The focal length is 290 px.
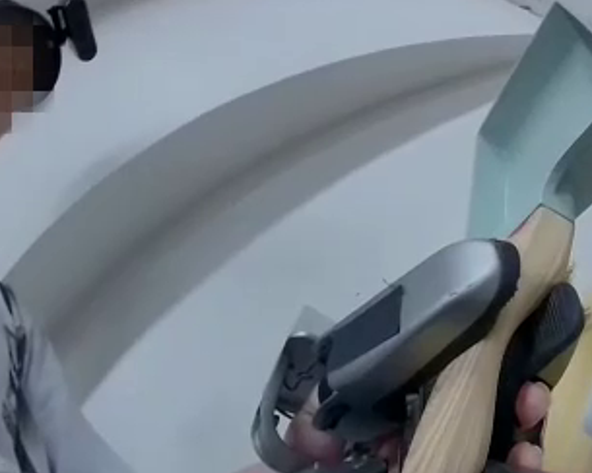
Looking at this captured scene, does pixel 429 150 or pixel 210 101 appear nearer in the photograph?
pixel 210 101

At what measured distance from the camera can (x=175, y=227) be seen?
23.70 inches

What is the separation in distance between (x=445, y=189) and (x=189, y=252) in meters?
0.53

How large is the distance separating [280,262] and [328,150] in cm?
30.0

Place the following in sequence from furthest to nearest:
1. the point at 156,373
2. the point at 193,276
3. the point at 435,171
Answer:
the point at 435,171, the point at 193,276, the point at 156,373

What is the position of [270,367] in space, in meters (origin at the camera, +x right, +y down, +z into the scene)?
(-0.047, 0.189, 0.429)

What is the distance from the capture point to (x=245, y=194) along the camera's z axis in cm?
62.9

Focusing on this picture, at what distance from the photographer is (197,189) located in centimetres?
60.7

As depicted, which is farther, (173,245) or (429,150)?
(429,150)

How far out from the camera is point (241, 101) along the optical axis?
552mm

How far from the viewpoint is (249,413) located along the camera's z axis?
394 millimetres

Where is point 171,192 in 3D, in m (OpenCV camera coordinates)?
(-0.222, -0.081, 0.572)

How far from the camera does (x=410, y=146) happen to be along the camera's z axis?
694mm

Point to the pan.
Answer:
(563,119)

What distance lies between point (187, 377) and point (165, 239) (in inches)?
10.17

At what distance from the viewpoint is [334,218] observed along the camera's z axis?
578 mm

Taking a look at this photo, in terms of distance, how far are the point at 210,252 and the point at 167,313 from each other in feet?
0.41

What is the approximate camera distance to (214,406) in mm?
409
